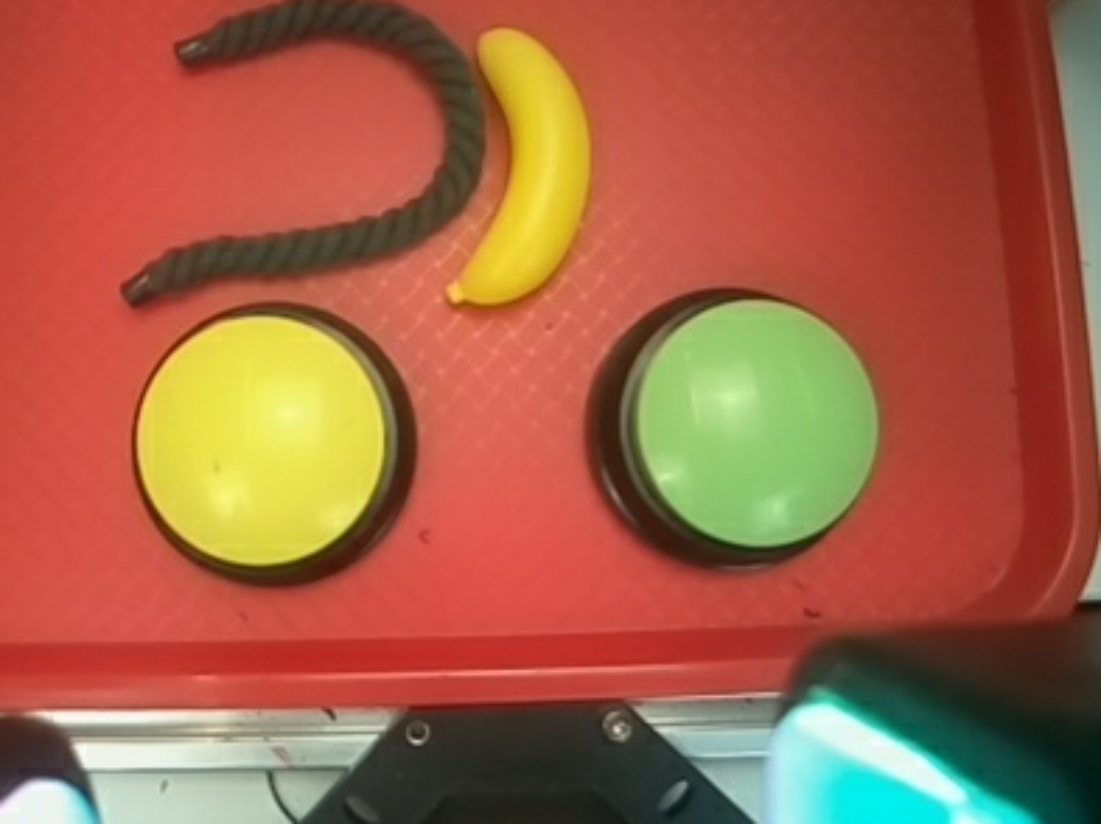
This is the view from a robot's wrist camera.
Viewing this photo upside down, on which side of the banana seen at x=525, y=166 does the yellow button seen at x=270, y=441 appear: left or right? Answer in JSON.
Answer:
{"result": "right"}
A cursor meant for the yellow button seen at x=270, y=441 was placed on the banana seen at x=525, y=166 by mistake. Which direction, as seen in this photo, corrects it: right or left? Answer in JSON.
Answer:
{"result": "left"}
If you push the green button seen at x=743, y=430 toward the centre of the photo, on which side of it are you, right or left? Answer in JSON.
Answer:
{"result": "right"}
